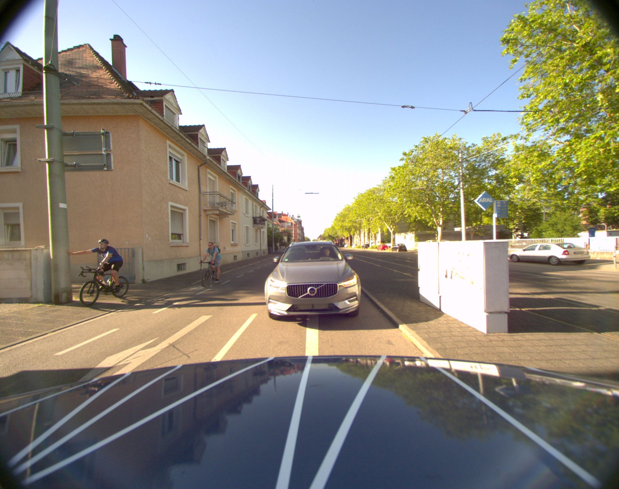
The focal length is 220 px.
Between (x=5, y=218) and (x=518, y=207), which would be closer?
(x=5, y=218)

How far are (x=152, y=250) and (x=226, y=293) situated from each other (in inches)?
188

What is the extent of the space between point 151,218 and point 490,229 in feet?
165

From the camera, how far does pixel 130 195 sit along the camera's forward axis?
919 centimetres

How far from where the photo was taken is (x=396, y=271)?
453 inches

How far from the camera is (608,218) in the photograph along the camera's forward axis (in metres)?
38.0

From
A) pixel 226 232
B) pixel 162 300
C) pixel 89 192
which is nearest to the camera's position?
pixel 162 300

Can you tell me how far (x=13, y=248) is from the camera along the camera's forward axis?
934 centimetres

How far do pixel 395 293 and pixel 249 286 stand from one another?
583cm

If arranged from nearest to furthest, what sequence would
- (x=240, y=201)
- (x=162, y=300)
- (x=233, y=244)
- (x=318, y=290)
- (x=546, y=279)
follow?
(x=318, y=290)
(x=162, y=300)
(x=546, y=279)
(x=233, y=244)
(x=240, y=201)

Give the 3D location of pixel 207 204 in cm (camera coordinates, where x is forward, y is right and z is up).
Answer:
(1510, -717, 298)

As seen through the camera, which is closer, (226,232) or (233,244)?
(226,232)

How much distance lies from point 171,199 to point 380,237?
213 feet

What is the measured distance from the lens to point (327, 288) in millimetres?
3816

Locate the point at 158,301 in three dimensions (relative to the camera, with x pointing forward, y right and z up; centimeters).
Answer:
(716, -503, -180)

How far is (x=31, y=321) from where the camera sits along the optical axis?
506cm

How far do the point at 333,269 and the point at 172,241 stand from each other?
10844 mm

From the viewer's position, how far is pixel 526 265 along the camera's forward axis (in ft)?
49.7

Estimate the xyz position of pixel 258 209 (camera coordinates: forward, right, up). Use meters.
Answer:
(29.13, -7.00, 5.04)

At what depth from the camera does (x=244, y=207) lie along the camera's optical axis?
2320 centimetres

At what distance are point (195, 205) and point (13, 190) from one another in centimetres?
696

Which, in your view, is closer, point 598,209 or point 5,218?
point 5,218

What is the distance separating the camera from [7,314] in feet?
17.5
